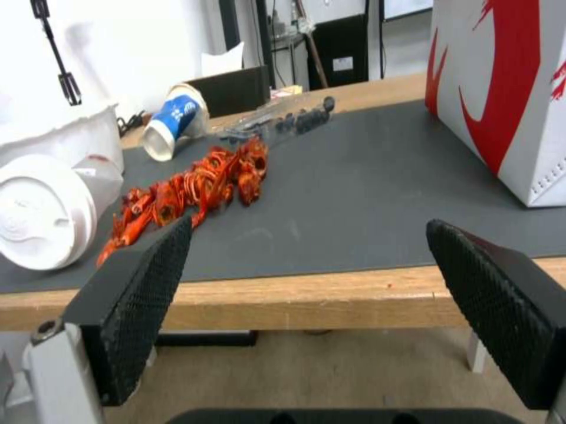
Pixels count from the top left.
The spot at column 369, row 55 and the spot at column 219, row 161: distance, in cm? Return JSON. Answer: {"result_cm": 255.8}
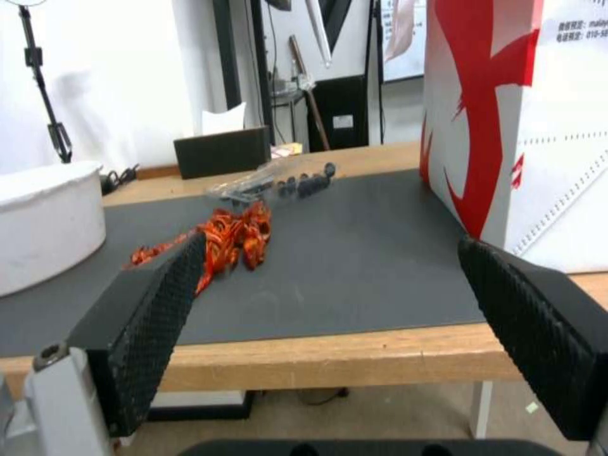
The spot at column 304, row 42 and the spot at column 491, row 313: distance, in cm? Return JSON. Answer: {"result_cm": 275.5}
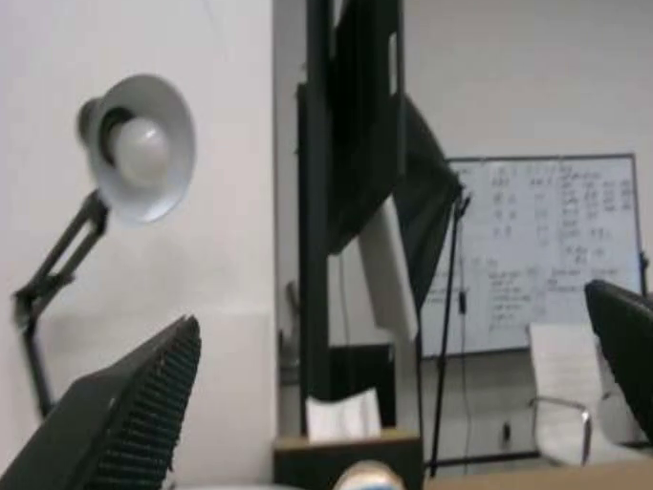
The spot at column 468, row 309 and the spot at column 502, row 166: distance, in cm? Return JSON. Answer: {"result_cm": 67.1}
